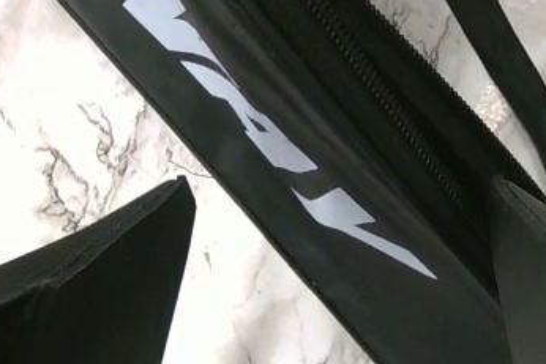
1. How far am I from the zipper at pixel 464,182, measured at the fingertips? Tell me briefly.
From the end effector fingertips to the zipper at pixel 464,182 it is 0.036m.
